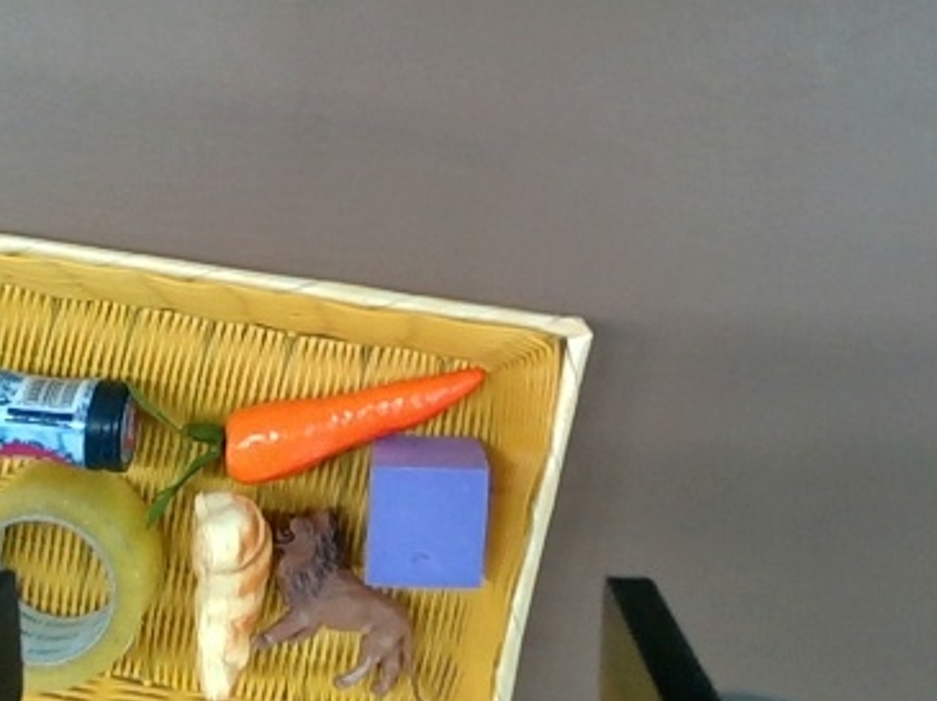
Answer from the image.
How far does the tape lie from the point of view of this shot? about 529 mm
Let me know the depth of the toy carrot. about 518 mm
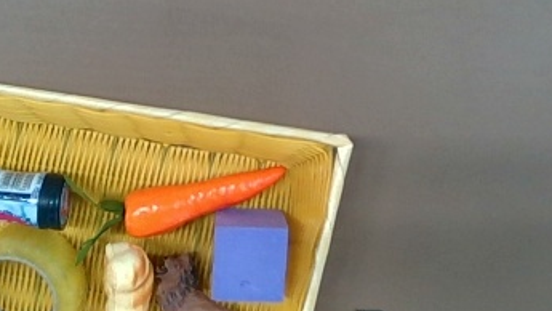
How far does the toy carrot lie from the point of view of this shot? about 521 mm
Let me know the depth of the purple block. about 495 mm
